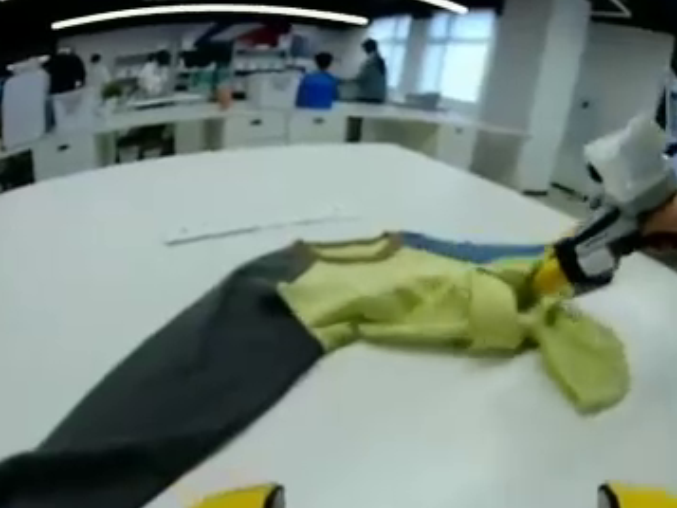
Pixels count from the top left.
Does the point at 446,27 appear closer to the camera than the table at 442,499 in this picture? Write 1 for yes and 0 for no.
0
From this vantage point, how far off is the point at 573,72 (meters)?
Depth: 3.611 m.
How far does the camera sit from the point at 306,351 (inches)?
Its depth is about 11.8 in.
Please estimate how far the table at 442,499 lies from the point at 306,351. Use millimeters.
It comes to 152 mm.
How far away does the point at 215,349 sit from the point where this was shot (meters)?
About 0.298 m.
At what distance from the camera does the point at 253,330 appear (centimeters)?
Depth: 32.2 cm.
